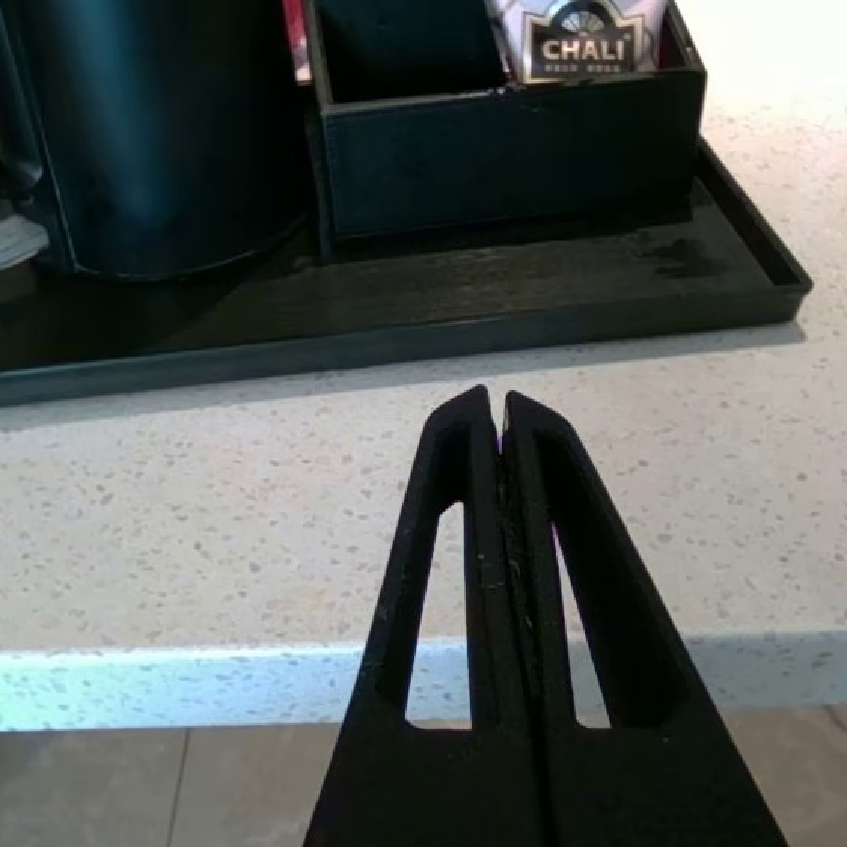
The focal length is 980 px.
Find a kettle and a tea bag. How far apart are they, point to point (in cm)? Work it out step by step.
Kettle: at (119, 14), depth ≈ 34.9 cm
Tea bag: at (574, 9), depth ≈ 42.0 cm
Gap in the image plane ≈ 17.9 cm
Depth gap = 42.0 − 34.9 = 7.1 cm
Straight-line distance = √(gap in the image plane² + depth gap²) = √(17.9² + 7.1²) = 19.3 cm
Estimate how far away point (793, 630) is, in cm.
28.0
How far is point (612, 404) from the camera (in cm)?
35.6
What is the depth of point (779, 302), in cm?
37.6
